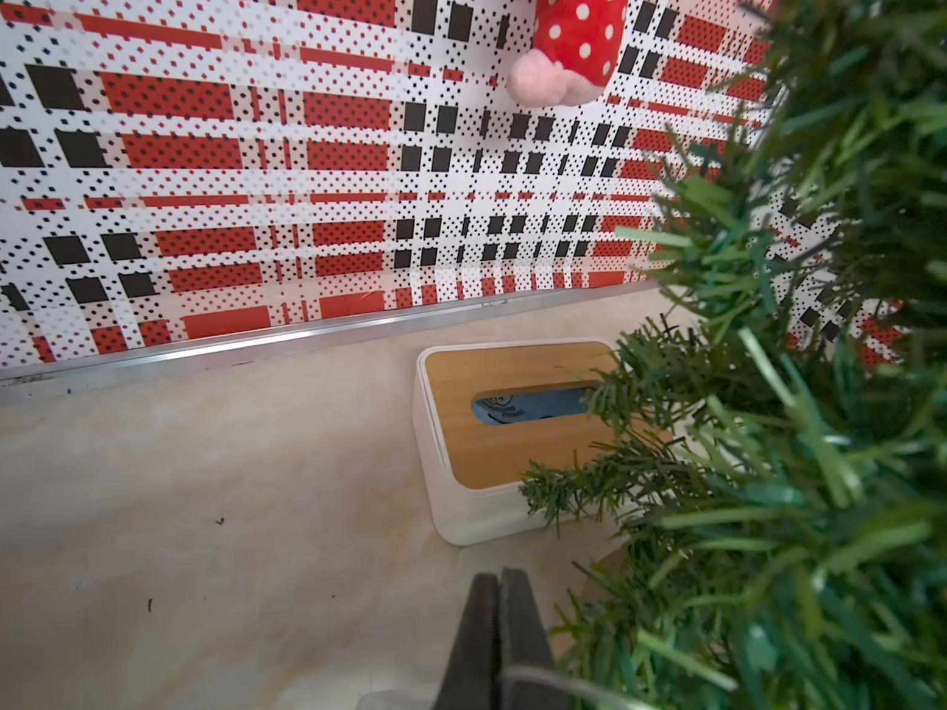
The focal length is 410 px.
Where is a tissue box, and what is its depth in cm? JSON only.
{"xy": [450, 506], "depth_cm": 24.8}
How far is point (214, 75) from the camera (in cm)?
27.6
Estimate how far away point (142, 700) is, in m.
0.193
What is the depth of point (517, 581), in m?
0.088
